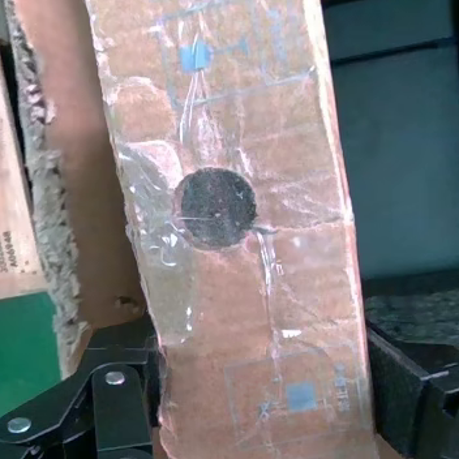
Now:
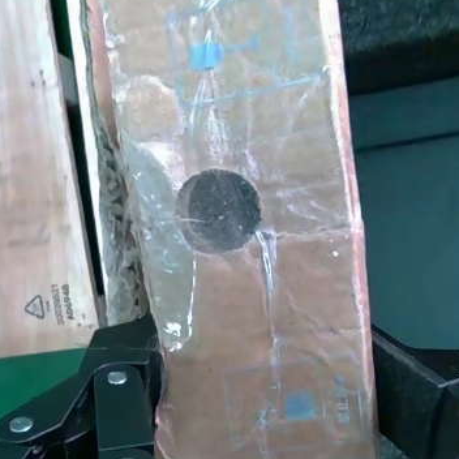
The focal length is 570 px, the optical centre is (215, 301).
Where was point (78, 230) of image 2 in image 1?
[17, 174]
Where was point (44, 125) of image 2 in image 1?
out of view
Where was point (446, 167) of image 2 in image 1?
[368, 89]
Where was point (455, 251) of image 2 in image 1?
[377, 171]
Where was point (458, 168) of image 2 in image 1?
[379, 90]
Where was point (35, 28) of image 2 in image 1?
out of view
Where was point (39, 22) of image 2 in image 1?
out of view
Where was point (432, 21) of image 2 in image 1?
out of view
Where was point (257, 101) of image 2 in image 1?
moved
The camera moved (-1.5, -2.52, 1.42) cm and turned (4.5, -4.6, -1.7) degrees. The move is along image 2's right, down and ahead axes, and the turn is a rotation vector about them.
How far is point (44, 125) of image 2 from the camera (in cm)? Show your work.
In image 1: out of view, so can't triangulate
Depth ≈ 106.5 cm
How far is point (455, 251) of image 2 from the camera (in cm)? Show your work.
In image 1: (377, 171)
Lens distortion: small
Without the rotation = (377, 171) rotated by (-4.5, 4.6, 1.7) degrees = (428, 220)
Shift in y = 220 - 251 = -31 px
Pixels from centre = 220 - 301 = -81 px
Depth = (focal length · move down - pixels from centre · move ahead) / shift = (570 · (-2.52) - (-81) · 1.42) / (-31) = (-1436.4 - (-115.02)) / (-31) = -1321.38 / (-31) = 42.6 cm
